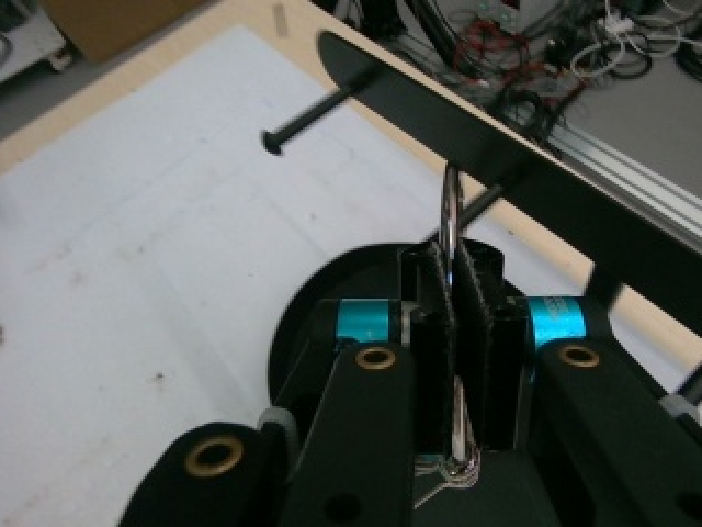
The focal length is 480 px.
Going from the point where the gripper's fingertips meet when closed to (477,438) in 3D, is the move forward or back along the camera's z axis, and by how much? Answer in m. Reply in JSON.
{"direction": "back", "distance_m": 0.025}

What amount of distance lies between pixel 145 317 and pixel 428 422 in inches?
12.71

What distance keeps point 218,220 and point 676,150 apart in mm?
1087

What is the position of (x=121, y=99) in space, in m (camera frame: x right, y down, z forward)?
(-0.230, -0.166, 0.503)

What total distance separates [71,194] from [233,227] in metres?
0.176

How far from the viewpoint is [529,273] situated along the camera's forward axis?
30.2 cm

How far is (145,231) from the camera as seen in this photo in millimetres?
403

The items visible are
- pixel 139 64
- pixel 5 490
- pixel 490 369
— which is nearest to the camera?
pixel 490 369

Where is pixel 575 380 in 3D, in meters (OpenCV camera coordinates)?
(0.031, 0.016, 0.063)

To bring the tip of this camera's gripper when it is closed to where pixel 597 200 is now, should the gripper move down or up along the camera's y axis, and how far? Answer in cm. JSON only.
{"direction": "up", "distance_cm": 2.3}

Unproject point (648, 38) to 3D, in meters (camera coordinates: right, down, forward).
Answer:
(0.768, -0.582, 1.156)

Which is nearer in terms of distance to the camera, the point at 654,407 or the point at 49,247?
the point at 654,407

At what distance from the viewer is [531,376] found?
3.13 inches

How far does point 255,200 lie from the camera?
0.388 m

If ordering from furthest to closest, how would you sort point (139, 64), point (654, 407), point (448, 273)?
point (139, 64) > point (448, 273) > point (654, 407)

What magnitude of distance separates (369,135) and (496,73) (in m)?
0.993

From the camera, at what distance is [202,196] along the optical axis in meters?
0.405

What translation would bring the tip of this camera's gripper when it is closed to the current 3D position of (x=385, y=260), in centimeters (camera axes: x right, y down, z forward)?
(0.4, -1.1, 20.8)

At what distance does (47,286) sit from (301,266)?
21.5cm

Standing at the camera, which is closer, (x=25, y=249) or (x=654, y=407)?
(x=654, y=407)

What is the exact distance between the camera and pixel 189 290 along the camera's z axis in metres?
0.363

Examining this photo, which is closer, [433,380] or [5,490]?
[433,380]

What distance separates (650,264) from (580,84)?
125.0cm

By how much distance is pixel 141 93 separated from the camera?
0.500 metres

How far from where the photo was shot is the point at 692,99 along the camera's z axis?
107.5cm

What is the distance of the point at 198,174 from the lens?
41.9cm

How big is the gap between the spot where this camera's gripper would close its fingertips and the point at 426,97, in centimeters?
6.2
